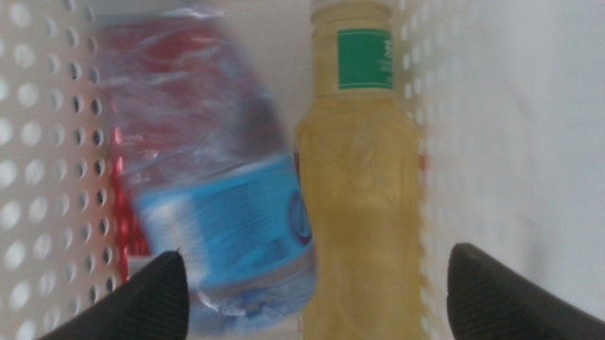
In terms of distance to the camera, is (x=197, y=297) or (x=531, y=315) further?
(x=197, y=297)

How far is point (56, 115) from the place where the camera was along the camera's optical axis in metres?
0.193

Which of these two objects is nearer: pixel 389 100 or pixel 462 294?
pixel 462 294

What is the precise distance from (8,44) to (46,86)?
0.026m

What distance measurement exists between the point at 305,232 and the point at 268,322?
0.043 metres

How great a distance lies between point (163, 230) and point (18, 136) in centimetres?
6.7

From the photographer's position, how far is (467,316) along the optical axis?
10.6 centimetres

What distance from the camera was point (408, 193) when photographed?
213 mm

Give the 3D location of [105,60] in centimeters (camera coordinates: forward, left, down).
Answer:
(22.4, 10.5, -5.8)

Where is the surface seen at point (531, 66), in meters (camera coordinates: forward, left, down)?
(0.266, -0.139, -0.066)

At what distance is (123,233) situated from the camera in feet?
0.804

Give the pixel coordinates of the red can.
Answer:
(127, 213)

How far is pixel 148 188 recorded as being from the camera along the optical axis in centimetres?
18.2

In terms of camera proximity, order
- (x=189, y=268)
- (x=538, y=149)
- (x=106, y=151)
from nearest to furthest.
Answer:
1. (x=189, y=268)
2. (x=106, y=151)
3. (x=538, y=149)

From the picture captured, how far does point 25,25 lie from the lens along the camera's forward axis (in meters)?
0.173

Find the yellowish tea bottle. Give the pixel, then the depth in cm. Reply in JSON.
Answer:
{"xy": [359, 189], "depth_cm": 20.8}

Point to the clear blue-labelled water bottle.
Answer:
[217,189]

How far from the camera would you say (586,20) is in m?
0.263

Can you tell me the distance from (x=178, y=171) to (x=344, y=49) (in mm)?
100

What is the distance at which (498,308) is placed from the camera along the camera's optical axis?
0.297 ft
